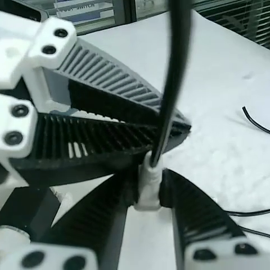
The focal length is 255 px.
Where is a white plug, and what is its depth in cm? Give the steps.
Position in the image: (147, 194)
Edges: (138, 180), (161, 182)
Apparent size = sqrt((161 - 138)^2 + (182 - 180)^2) = 23 px
True size ≈ 1.1 cm
Distance from the camera = focal length * true size / apparent size = 255 * 1.1 / 23 = 12.2 cm
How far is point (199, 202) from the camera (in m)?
0.102
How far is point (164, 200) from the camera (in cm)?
12.2
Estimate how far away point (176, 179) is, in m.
0.122
